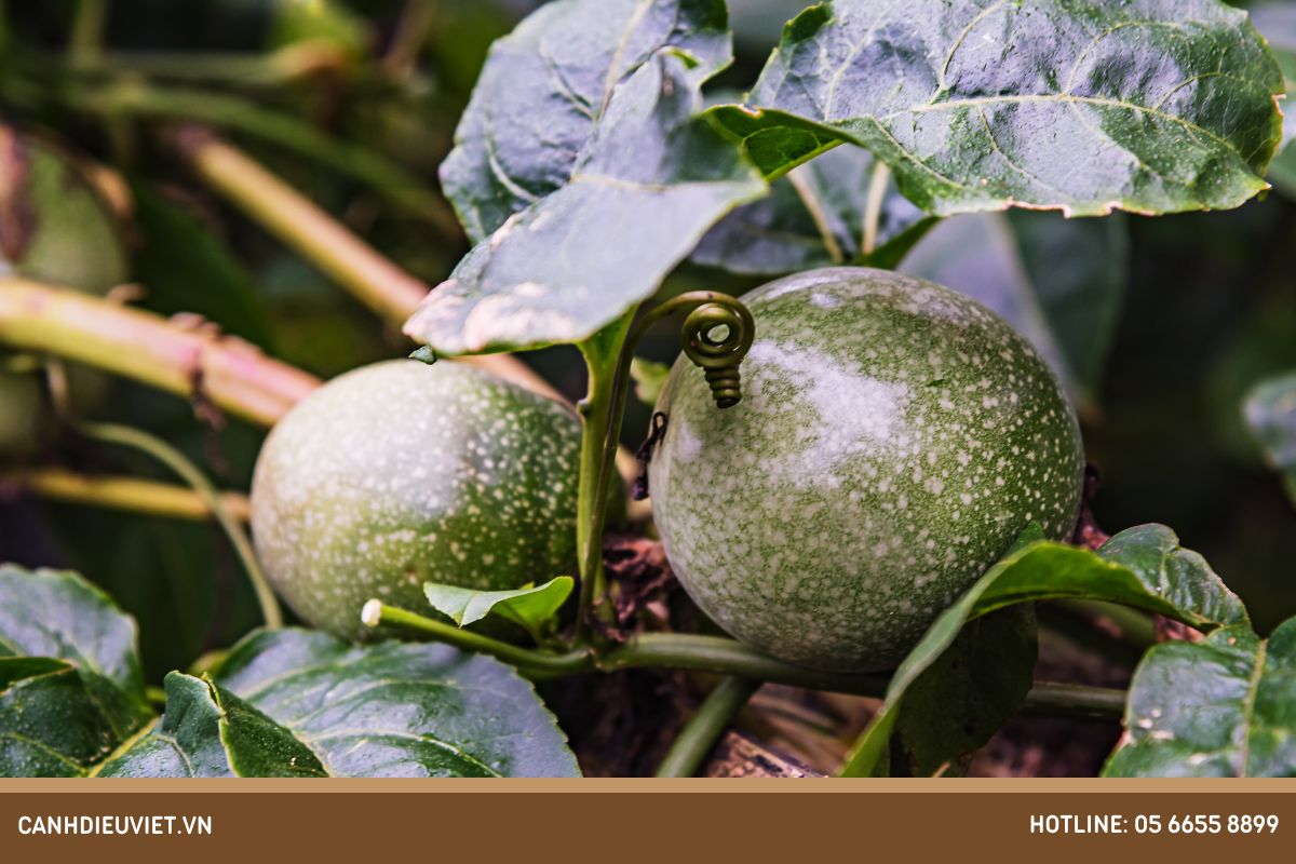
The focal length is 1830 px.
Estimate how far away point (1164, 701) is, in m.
0.238
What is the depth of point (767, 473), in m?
0.258
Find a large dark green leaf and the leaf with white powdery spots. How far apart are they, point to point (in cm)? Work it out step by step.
Large dark green leaf: at (349, 715), depth ≈ 28.2 cm
Leaf with white powdery spots: at (596, 226), depth ≈ 22.9 cm
Gap across the image ≈ 8.0 cm
Depth gap = 28.2 − 22.9 = 5.3 cm
Distance = √(gap across the image² + depth gap²) = √(8.0² + 5.3²) = 9.6 cm
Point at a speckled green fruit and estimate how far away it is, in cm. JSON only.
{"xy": [860, 467], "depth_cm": 25.5}
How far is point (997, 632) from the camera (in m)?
0.269
